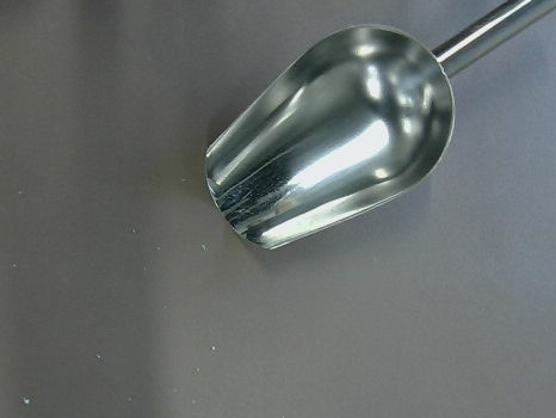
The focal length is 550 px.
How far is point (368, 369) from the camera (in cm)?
34.7
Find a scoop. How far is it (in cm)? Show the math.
Position in the image: (333, 133)
Edges: (361, 25), (446, 146)
Size in the image = √((446 - 361)² + (146 - 25)²) = 148 px
Physical size ≈ 8.1 cm
Distance from the camera = focal length × physical size / size in the image = 550 × 8.1 / 148 = 30.1 cm
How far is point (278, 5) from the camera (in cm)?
34.1
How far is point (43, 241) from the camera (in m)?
0.34
